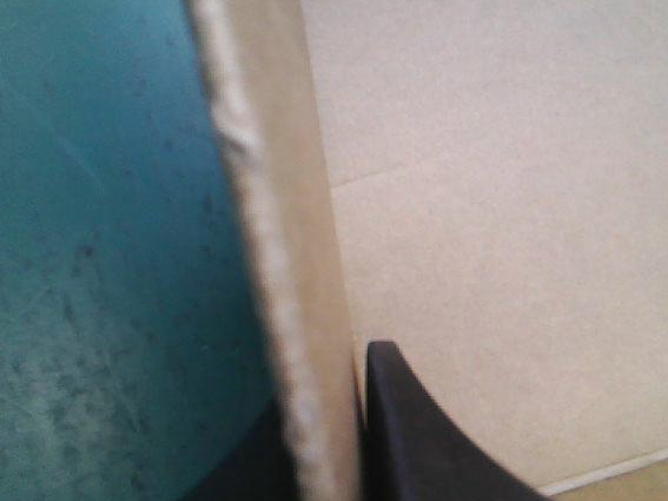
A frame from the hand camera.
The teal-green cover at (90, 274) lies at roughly 191 mm from the camera.
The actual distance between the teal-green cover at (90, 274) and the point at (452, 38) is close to 139 mm.
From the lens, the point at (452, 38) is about 184 mm away.
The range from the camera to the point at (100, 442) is 196 mm.
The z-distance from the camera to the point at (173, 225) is 189 mm.
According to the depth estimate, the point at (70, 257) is 190 mm from the camera.
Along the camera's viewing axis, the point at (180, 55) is 184 mm out.
